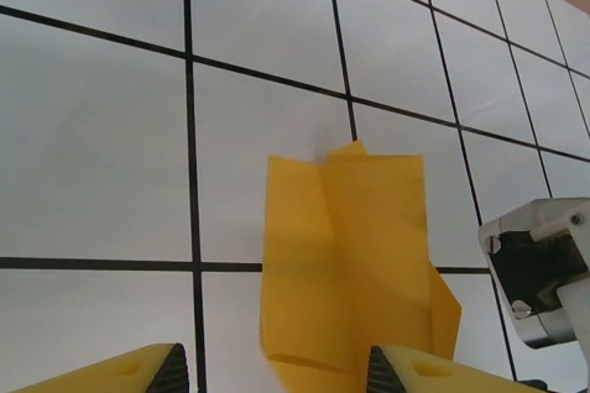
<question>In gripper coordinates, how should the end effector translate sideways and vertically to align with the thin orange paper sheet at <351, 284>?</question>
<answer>right: 0.037 meters; down: 0.073 meters</answer>
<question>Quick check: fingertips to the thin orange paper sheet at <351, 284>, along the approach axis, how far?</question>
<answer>0.121 meters</answer>
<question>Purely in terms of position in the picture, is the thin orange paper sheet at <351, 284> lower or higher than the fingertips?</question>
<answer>higher</answer>
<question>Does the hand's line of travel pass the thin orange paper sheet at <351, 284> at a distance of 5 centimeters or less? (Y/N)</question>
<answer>N</answer>
